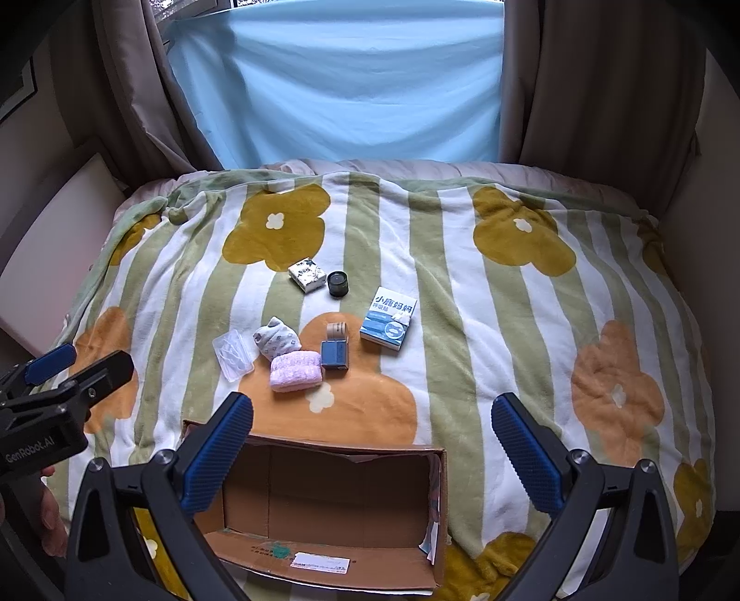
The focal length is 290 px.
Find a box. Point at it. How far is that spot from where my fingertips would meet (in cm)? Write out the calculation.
Where the fingertips would meet: pixel (372, 395), depth ≈ 12.9 cm
Box: pixel (386, 320), depth ≈ 43.9 cm
Forward = object depth − fingertip depth = 43.9 − 12.9 = 31.0 cm
Right of the fingertips ≈ 2.5 cm
Down from the fingertips ≈ -3.1 cm
Total distance = √(forward² + right² + down²) = √(31.0² + 2.5² + (-3.1)²) = 31.3 cm
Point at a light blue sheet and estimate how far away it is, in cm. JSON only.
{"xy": [332, 80], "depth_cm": 66.2}
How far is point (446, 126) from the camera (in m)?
0.789
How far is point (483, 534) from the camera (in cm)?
26.8
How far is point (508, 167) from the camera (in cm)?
67.9
